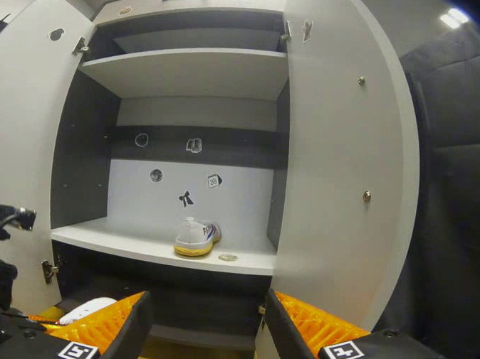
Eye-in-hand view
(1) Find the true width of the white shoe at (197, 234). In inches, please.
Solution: about 2.8 inches
